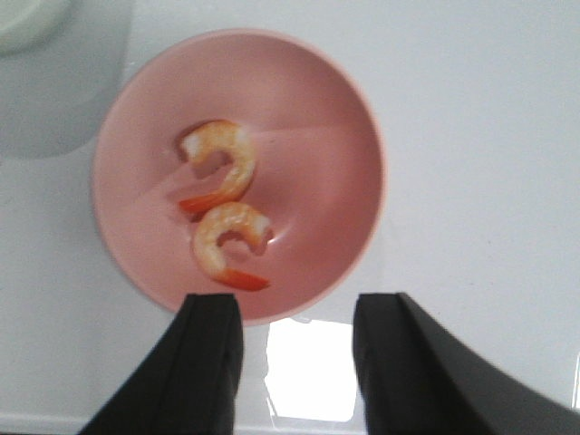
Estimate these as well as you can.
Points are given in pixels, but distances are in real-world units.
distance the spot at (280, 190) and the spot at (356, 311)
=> 153 mm
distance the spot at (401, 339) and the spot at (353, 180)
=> 142 mm
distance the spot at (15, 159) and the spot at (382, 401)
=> 252 mm
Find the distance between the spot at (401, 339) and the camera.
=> 93 mm
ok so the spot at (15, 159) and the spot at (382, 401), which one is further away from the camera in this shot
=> the spot at (15, 159)
